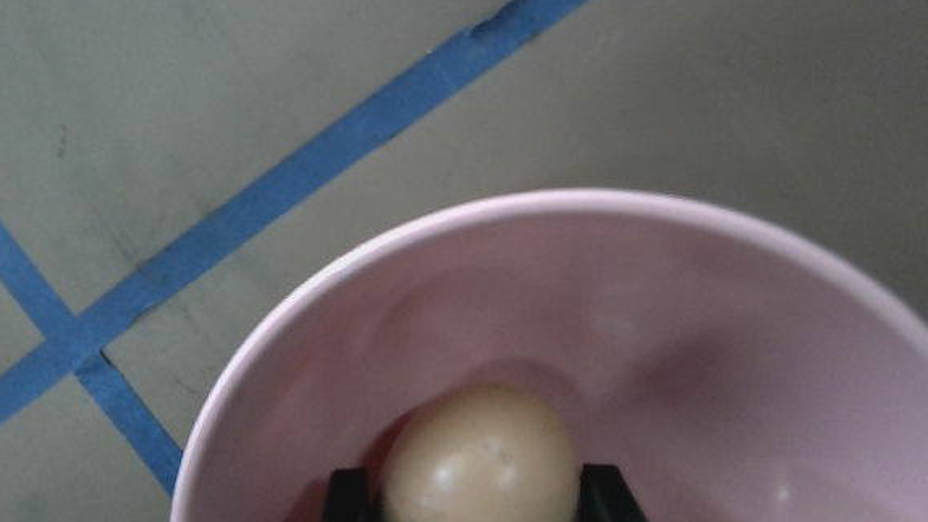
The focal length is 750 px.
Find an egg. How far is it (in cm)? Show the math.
Position in the image: (480, 471)
Opposite edges: (379, 506), (576, 506)
Apparent size = 576 - 379 = 197 px
Actual size ≈ 3.7 cm
Distance = focal length · actual size / apparent size = 750 · 3.7 / 197 = 14.1 cm
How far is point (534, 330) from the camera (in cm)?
15.8
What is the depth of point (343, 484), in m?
0.140
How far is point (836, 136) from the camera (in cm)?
15.3
